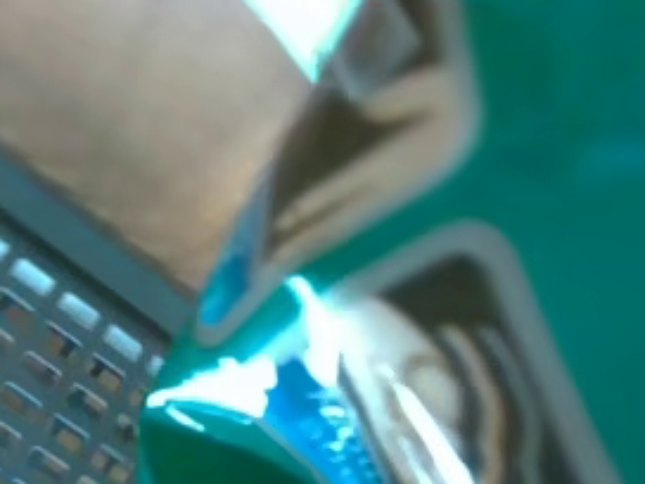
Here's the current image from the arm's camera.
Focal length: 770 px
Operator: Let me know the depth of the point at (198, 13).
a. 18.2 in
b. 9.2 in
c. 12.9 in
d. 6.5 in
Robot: b
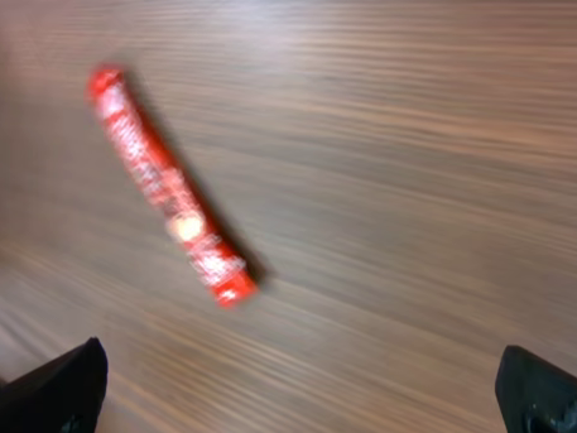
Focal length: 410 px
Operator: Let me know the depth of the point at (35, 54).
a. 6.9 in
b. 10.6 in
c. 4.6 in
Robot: b
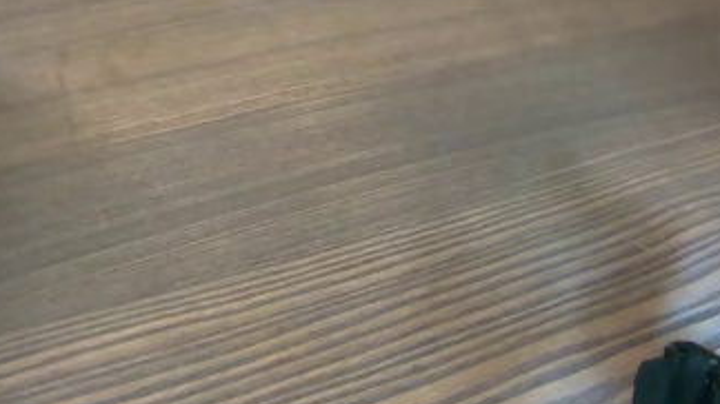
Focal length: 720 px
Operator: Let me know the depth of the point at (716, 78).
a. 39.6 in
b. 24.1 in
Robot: b
